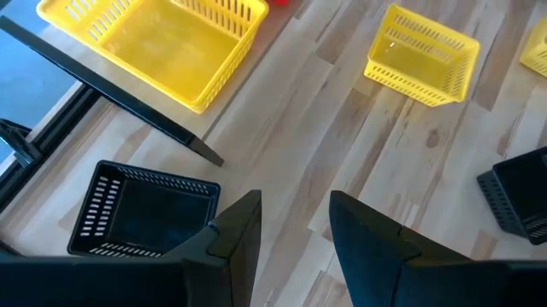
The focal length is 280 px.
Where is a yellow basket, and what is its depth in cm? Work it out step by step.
Location: (422, 55)
Edge pixels: (407, 95), (439, 24)
Span in the image = √((439 - 407)² + (95 - 24)²) = 78 px
Actual span ≈ 12.0 cm
Depth = focal length × actual span / span in the image = 280 × 12.0 / 78 = 43.1 cm
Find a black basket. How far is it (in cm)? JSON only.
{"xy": [149, 208], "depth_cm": 38.0}
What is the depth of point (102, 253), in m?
0.33
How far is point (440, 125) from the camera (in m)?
0.45
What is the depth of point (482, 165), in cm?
44.0
